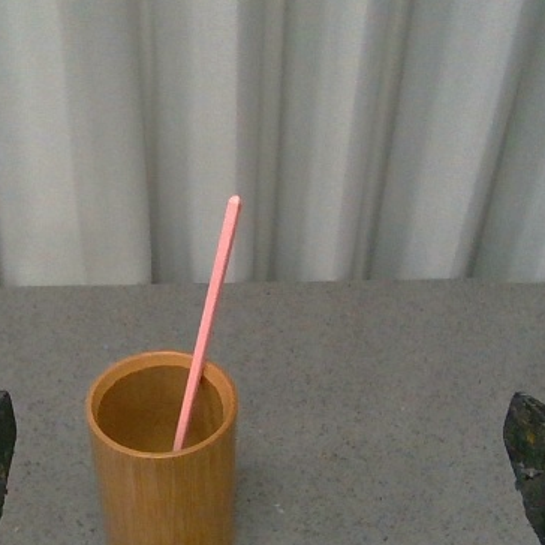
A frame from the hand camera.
Measure the sideways offset of the cup near (163, 497) from the jaws. Report lengths in cm. Round it. Write numbers in words. left: three centimetres
How far does the hand need to go straight ahead to be even with the cup near (163, 497)? Report lengths in cm. Round it. Write numbers in words. thirteen centimetres
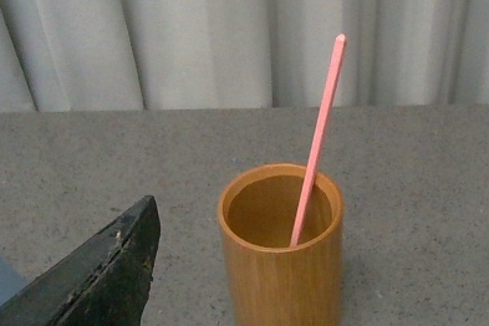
Measure the sideways offset of the cup near (283, 288) from the jaws. Report lengths in cm. Round it. Write numbers in words. left: three centimetres
How far does the hand need to go straight ahead to be even with the cup near (283, 288)? Report lengths in cm. Round it. Write numbers in words. thirteen centimetres
